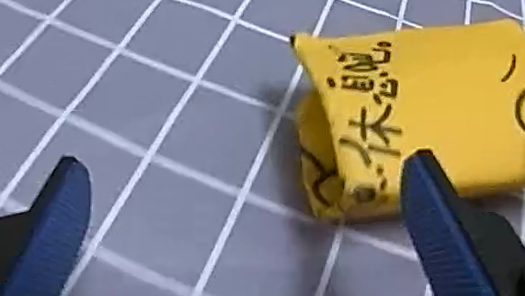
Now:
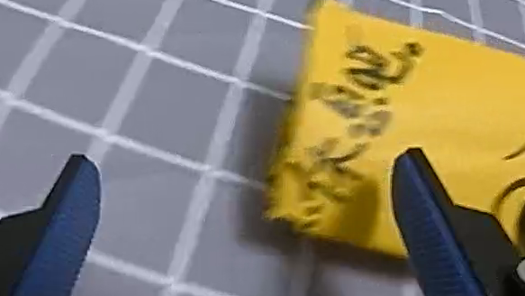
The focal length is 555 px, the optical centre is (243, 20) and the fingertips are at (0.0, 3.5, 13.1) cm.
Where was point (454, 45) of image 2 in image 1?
[489, 29]
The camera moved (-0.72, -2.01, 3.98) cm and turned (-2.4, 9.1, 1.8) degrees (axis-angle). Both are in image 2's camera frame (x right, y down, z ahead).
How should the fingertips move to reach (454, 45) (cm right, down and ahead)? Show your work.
Match in image 1: (489, 29)
Lens distortion: too large to triangulate
Depth ≈ 15.6 cm
Right of the camera ≈ 6.2 cm
Down from the camera ≈ 0.7 cm
Offset = (right, down, depth) - fingertips = (6.2, 0.7, 15.6) - (0.0, 3.5, 13.1) = (6.2, -2.8, 2.5) cm
Between the fingers? no
